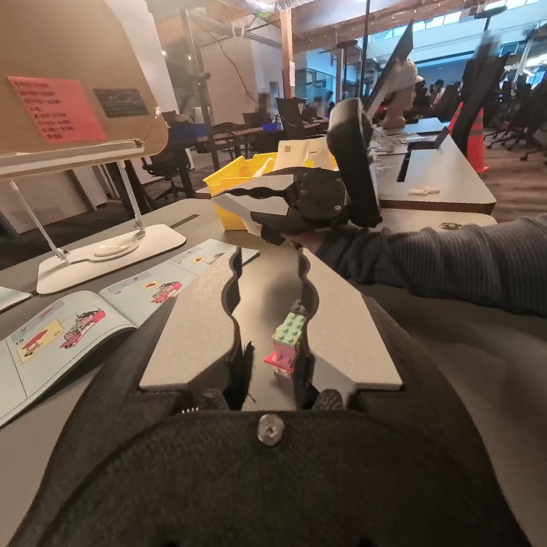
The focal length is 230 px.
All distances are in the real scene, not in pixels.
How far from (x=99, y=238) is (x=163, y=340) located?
0.559 m

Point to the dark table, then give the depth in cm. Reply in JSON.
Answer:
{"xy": [479, 382], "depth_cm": 16.8}

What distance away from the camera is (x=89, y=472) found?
0.047 m

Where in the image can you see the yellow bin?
[234,180]

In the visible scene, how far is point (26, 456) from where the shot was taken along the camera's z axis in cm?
15.5

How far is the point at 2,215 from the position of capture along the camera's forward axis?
2720mm

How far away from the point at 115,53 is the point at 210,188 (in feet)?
0.824

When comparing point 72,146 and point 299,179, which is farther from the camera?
point 72,146

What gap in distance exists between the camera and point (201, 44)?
490.2cm

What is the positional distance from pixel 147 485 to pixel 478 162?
380.4cm

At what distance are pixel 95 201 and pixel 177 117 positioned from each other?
89.16 inches

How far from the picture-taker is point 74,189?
3.287 metres

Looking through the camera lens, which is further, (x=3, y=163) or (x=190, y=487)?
(x=3, y=163)

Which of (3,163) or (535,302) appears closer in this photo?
(535,302)

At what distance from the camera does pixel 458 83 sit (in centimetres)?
298.4

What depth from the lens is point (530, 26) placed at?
4.098 meters

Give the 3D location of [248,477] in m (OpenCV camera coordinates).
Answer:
(-0.005, 0.038, 0.043)

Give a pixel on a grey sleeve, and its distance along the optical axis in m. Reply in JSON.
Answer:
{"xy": [444, 266], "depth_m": 0.228}

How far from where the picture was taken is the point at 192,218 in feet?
1.819

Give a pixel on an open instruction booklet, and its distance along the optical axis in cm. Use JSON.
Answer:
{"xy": [89, 319], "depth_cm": 23.8}

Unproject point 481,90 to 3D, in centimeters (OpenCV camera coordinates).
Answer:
(126.2, -110.8, 139.1)
